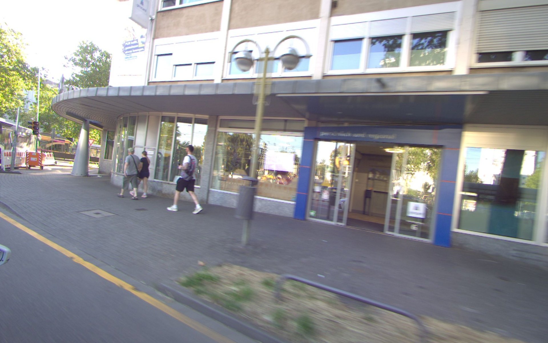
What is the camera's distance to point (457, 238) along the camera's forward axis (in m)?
6.87

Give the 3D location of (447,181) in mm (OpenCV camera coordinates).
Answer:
(4187, 67, 6857)

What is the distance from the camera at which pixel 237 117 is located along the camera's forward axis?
9.65m

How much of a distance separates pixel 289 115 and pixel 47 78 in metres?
29.6

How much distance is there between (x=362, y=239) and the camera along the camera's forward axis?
6860 mm

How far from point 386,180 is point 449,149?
19.4 feet

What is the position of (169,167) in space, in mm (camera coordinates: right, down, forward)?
(-4139, -428, 10986)

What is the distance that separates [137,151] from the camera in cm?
1128

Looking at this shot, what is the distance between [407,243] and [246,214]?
4239 millimetres

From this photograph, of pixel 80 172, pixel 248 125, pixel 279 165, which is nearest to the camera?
pixel 279 165

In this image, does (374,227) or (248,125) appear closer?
(374,227)

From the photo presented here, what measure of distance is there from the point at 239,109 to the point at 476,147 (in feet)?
20.7

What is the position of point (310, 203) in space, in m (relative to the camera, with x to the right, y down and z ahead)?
(1.06, 0.69, 8.55)

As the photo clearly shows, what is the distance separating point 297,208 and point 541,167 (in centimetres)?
592

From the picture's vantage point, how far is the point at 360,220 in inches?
413

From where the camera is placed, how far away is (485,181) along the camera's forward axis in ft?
22.3

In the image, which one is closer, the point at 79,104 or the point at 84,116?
the point at 79,104

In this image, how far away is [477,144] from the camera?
6.81m

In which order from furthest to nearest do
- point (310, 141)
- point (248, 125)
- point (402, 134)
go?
point (248, 125) → point (310, 141) → point (402, 134)

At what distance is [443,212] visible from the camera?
686 centimetres

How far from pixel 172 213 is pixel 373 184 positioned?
29.2ft

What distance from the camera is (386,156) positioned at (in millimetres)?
12702

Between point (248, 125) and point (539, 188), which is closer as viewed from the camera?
point (539, 188)
